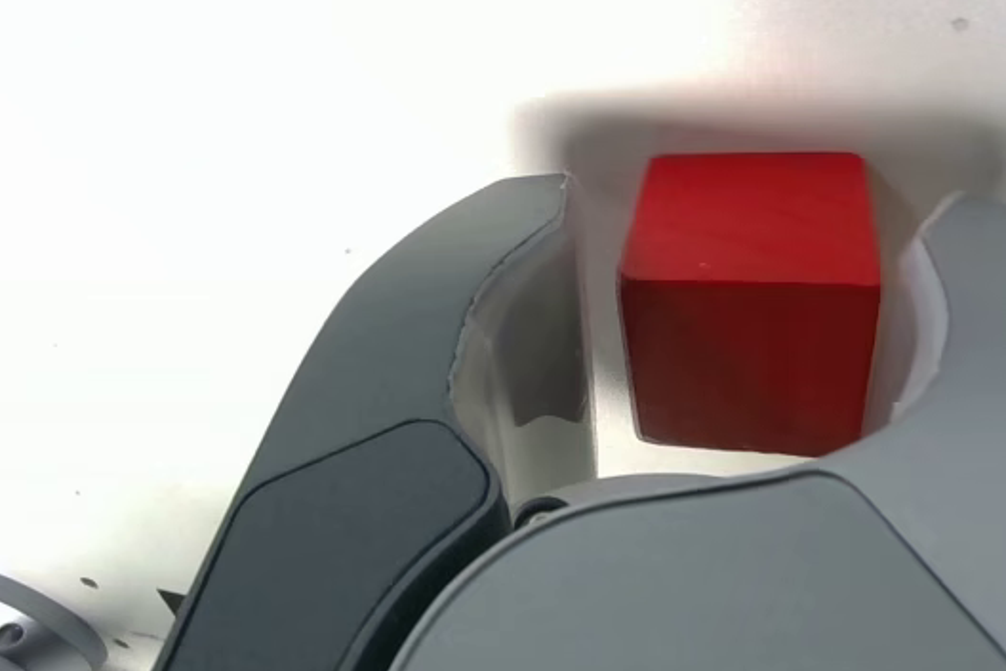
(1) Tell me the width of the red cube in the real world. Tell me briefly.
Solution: The estimated width of the red cube is 0.038 m.
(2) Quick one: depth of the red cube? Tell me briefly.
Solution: The camera depth at the red cube is 0.114 m.
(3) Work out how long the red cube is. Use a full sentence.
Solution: A ruler laid along the red cube would read about 0.054 m.
